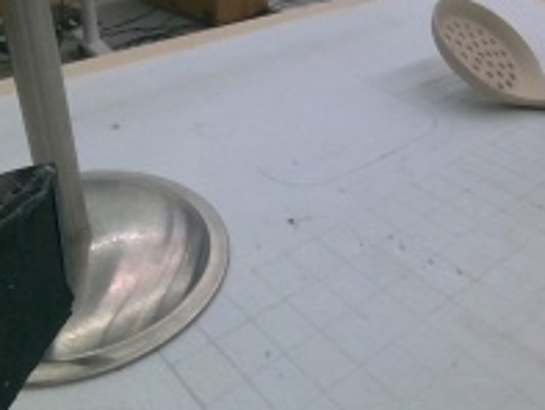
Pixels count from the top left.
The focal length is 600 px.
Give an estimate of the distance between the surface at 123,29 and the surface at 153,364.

91.5 in.

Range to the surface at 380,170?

14.5 in.

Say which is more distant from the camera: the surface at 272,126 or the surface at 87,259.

The surface at 272,126.

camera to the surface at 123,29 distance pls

93.4 in.

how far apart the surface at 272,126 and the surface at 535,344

8.8 in.

